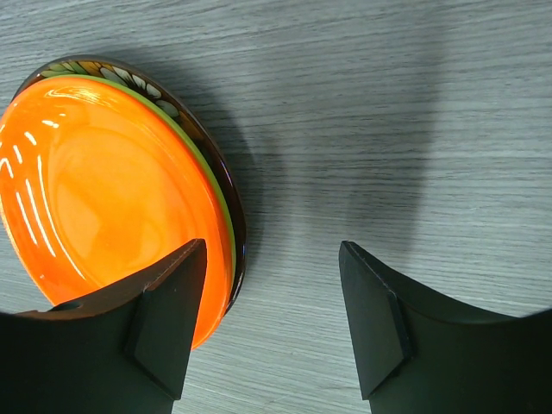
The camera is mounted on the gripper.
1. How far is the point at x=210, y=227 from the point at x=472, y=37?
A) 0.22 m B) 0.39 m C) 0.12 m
C
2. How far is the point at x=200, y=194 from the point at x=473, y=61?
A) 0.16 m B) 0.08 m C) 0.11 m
C
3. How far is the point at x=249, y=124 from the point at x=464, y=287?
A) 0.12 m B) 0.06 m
A
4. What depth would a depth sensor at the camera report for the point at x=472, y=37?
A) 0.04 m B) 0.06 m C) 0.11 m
C
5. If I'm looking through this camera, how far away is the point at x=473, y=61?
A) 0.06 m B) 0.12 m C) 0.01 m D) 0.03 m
B
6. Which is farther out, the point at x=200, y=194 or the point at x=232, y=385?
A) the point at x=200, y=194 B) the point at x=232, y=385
B
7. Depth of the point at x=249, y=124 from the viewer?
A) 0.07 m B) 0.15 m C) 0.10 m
B
